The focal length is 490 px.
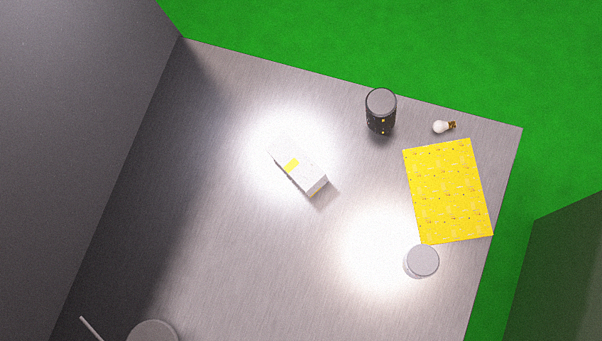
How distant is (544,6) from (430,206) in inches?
59.15

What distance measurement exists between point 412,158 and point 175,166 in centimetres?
56.2

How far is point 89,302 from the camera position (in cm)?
114.9

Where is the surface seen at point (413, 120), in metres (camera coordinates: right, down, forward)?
(0.258, -0.115, 1.131)

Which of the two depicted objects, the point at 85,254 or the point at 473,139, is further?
the point at 85,254

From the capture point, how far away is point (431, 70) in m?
2.114

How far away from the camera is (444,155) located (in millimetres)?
1087

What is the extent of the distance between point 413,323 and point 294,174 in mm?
400

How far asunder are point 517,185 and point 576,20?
2.486 feet

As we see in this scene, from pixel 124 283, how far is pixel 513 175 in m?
1.516

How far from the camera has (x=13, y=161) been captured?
0.885 m

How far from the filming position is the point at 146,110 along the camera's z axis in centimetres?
124.3

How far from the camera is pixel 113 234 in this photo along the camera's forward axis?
117.9cm

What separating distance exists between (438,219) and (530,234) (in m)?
1.035

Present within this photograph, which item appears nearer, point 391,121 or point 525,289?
point 391,121

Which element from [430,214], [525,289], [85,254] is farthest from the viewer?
[525,289]

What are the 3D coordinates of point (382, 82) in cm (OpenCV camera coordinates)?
(35.5, -38.0, 213.5)

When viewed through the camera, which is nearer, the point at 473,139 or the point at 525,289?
the point at 473,139

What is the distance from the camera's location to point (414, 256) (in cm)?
91.7

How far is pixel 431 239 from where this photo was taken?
1.050 m

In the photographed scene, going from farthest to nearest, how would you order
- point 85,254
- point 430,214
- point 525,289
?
1. point 525,289
2. point 85,254
3. point 430,214

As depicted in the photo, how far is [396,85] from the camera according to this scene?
2123 mm

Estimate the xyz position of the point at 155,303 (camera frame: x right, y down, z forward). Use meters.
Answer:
(-0.331, 0.304, 1.124)
